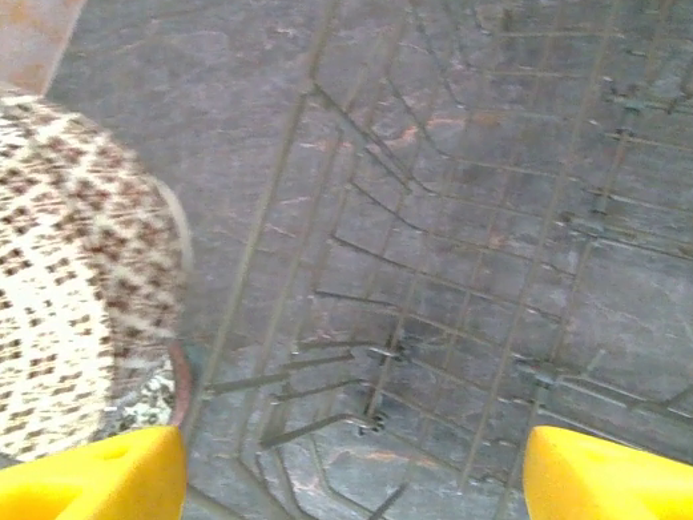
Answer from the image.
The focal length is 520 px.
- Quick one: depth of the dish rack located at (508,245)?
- 38.6cm.
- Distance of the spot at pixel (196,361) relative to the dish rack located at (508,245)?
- 29.1cm.
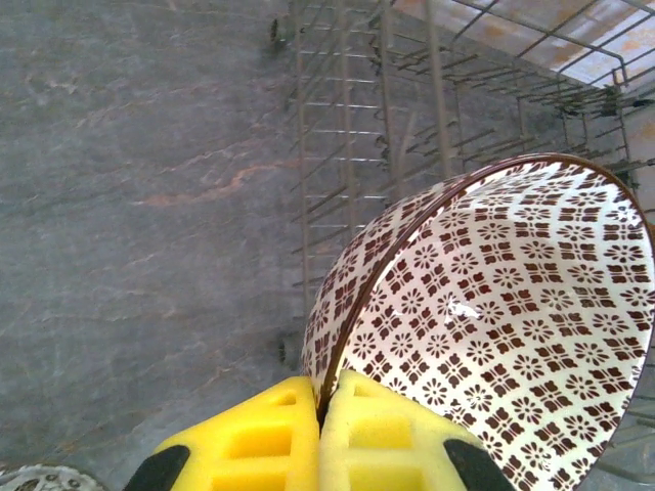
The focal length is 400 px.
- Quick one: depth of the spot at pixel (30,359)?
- 30.5cm.
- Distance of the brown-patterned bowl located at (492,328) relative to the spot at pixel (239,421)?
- 11.6cm.
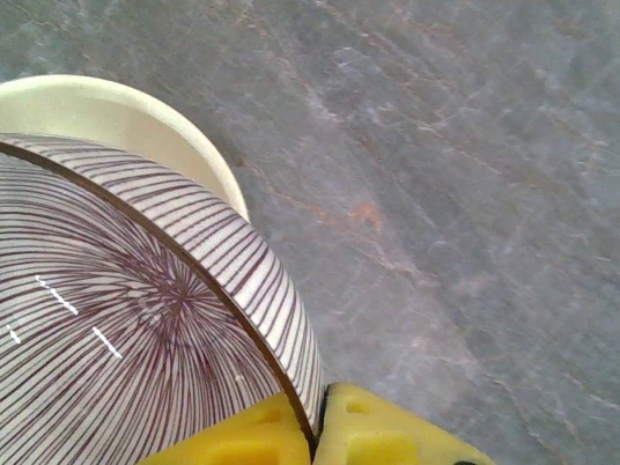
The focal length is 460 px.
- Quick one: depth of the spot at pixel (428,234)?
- 24.8cm.
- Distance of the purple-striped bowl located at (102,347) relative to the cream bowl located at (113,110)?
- 8.0cm.
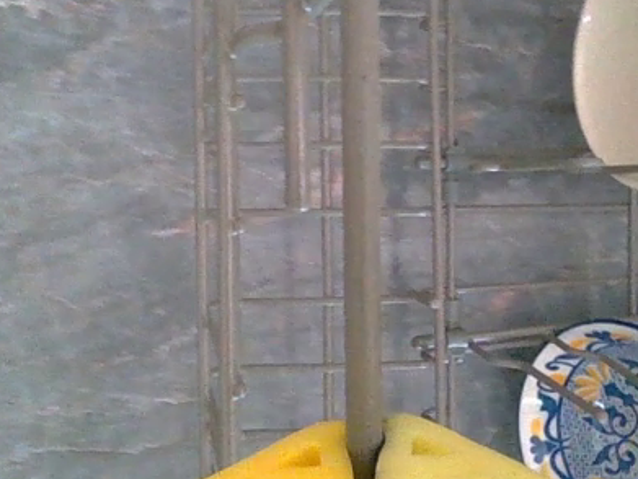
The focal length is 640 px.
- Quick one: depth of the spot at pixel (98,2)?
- 29.7cm.
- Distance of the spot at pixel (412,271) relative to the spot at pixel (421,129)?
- 7.6cm.
